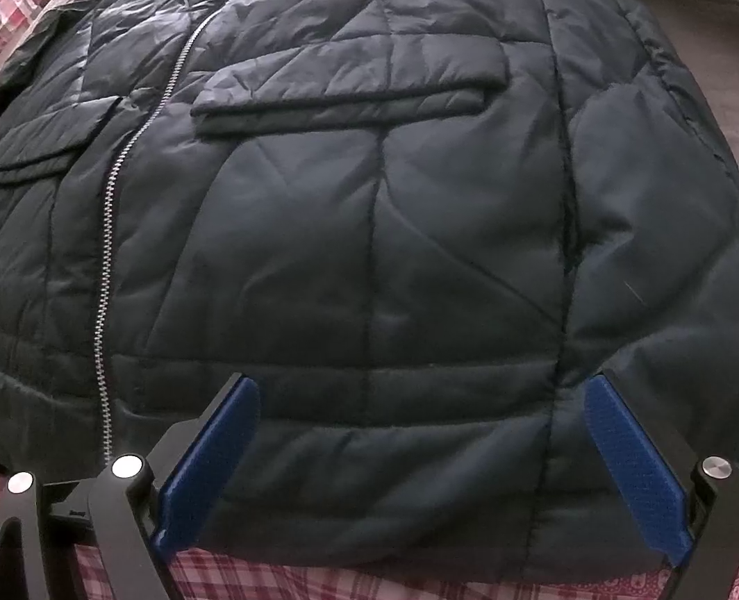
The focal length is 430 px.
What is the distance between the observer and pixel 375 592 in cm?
13.4

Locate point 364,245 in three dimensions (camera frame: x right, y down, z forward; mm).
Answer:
(-2, -18, 142)

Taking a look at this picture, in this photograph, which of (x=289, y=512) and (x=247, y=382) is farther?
(x=289, y=512)

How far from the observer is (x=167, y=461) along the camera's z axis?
0.256ft

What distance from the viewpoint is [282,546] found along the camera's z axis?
0.135 metres

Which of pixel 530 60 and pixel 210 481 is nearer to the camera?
pixel 210 481

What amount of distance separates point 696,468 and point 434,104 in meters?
0.150

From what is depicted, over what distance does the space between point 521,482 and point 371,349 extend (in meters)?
0.063

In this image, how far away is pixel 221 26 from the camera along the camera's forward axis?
196 millimetres

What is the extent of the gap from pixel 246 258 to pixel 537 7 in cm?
19.6

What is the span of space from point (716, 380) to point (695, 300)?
0.028m

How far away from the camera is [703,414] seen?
103mm

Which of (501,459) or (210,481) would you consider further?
(501,459)

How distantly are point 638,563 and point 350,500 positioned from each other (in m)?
0.101

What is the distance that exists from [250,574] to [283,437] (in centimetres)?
7.8

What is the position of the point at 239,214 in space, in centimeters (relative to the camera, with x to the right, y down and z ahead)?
(-4.9, -3.1, 15.5)

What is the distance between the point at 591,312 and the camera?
120 mm

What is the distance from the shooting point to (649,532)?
0.211 feet

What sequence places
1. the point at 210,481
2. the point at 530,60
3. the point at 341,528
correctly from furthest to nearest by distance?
the point at 530,60
the point at 341,528
the point at 210,481

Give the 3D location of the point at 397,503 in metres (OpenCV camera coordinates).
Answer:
(0.007, 0.065, 0.127)

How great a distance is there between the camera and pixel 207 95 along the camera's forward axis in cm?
17.4

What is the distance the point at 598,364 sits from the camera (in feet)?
0.389

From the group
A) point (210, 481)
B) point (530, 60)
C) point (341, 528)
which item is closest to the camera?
point (210, 481)
